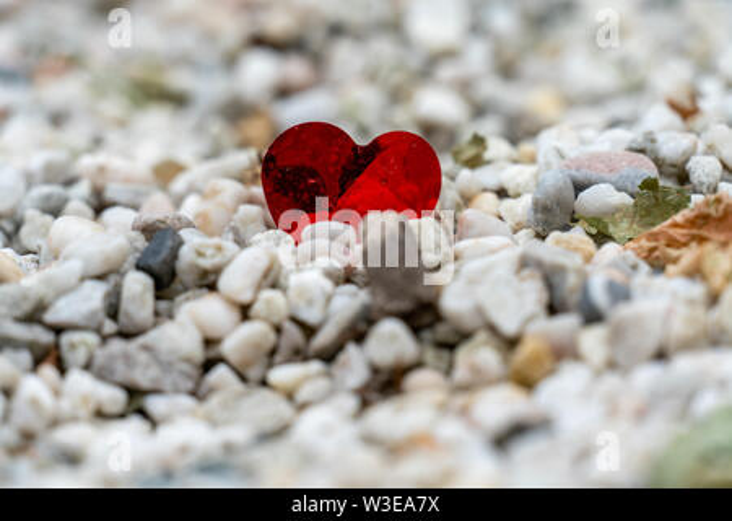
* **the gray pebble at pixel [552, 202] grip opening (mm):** 8
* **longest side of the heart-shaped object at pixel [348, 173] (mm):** 32
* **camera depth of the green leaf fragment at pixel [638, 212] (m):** 0.251
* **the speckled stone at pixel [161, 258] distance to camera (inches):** 9.2
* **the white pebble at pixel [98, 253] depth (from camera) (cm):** 23.2
